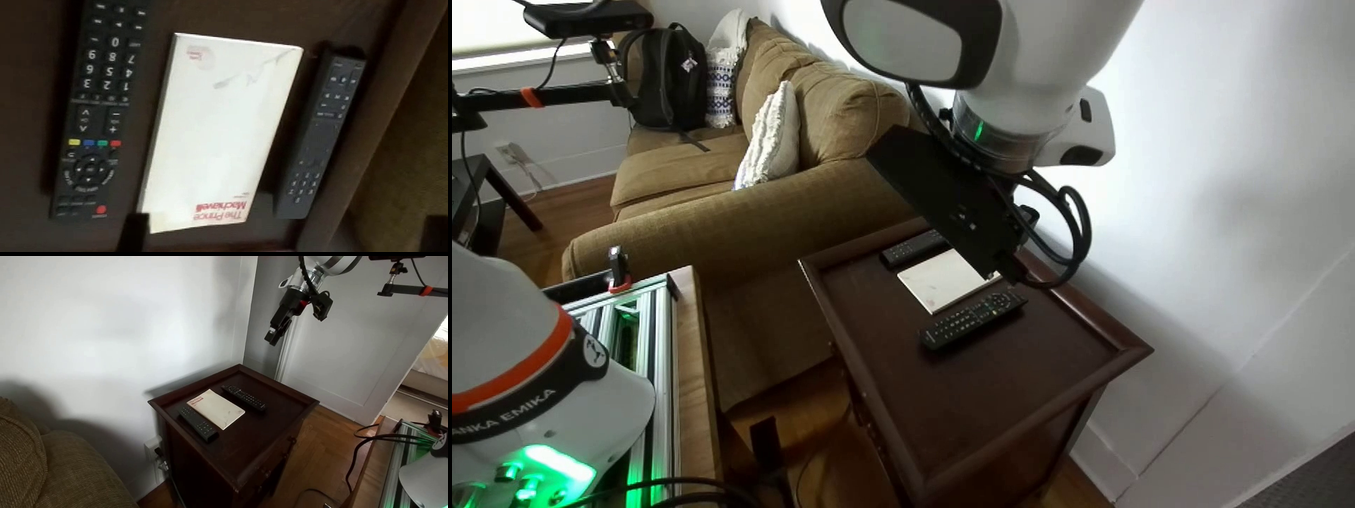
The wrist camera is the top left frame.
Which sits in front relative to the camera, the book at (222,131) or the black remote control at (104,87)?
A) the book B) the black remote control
B
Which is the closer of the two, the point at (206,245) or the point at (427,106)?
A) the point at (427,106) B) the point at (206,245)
B
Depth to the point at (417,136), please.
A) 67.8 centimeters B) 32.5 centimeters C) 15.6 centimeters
A
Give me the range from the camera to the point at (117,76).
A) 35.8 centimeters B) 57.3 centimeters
A
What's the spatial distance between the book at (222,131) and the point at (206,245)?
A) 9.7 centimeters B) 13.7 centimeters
B
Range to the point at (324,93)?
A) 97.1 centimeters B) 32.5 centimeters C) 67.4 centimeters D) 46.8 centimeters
D
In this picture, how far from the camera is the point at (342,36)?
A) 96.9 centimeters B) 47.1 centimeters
B
